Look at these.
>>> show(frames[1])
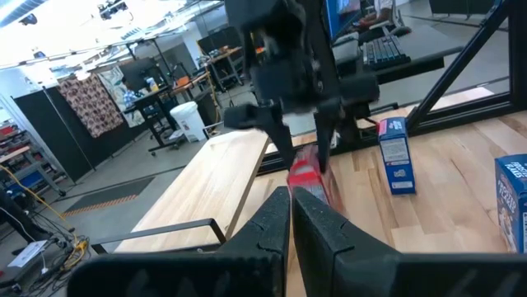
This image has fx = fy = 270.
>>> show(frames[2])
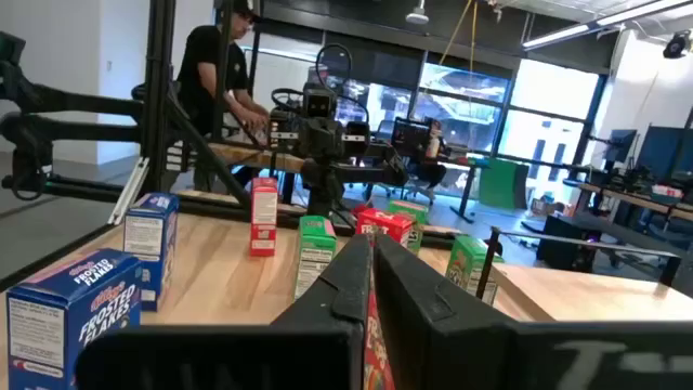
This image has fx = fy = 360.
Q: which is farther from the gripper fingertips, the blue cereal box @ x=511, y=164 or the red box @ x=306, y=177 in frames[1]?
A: the blue cereal box
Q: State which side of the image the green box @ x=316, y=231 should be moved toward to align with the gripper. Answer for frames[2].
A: right
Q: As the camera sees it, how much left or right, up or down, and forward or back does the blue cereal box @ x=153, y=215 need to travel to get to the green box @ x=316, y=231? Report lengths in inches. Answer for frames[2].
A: right 6.9 inches, down 0.8 inches, forward 1.4 inches
